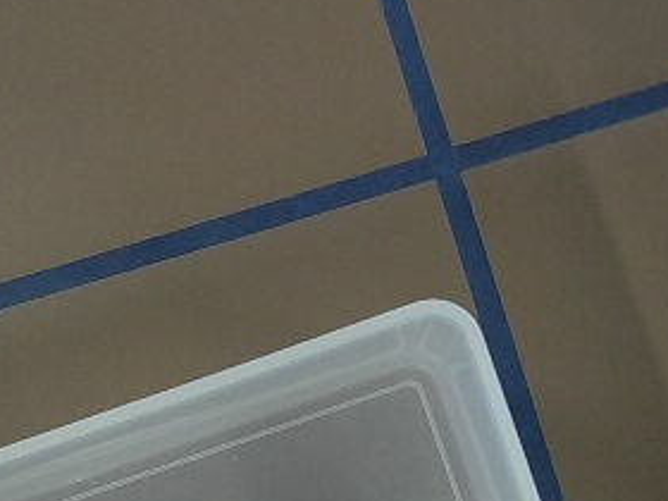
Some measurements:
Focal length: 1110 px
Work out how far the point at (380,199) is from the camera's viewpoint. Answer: 424 millimetres
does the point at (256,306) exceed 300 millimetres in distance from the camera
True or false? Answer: True
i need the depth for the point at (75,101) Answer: 435 millimetres
